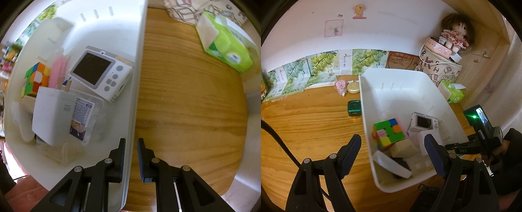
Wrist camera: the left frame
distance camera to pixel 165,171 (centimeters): 6.6
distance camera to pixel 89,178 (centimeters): 6.8
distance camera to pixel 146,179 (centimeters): 6.9
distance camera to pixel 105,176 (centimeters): 6.7
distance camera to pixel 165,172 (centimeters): 6.5
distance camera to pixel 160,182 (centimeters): 5.6
